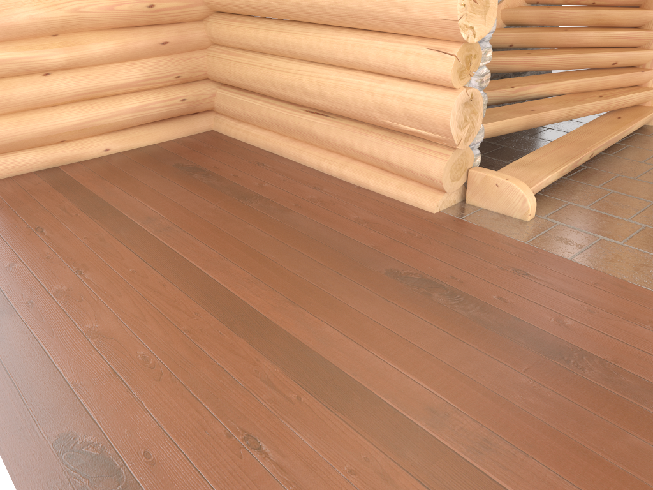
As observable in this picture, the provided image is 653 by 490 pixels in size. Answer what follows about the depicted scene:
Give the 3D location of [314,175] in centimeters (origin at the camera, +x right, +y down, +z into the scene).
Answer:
(-10, -60, 487)

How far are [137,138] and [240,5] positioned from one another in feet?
5.43

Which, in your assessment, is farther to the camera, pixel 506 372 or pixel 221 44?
pixel 221 44

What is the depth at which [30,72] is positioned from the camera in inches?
191

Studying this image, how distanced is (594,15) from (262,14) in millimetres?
3344

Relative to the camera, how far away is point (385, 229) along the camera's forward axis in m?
3.91

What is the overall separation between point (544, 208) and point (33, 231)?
12.1 feet

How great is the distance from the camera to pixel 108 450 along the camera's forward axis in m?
2.24

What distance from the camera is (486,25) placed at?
12.0ft

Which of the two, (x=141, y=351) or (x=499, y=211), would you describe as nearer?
(x=141, y=351)

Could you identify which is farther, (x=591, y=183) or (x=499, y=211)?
(x=591, y=183)

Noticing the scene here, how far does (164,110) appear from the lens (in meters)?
5.69

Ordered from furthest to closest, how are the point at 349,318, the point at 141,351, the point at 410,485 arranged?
the point at 349,318, the point at 141,351, the point at 410,485

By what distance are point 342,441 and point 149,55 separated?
450cm

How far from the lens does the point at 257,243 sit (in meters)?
3.77

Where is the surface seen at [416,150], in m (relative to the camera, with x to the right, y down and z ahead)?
(0.66, -0.70, 4.16)

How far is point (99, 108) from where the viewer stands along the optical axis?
208 inches

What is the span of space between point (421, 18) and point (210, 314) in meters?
2.31

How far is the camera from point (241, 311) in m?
3.07

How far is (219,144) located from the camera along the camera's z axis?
224 inches

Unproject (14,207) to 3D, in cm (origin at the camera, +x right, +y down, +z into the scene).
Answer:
(-243, -29, 440)

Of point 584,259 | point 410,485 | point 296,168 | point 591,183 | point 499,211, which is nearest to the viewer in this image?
point 410,485

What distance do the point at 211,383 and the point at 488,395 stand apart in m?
1.23
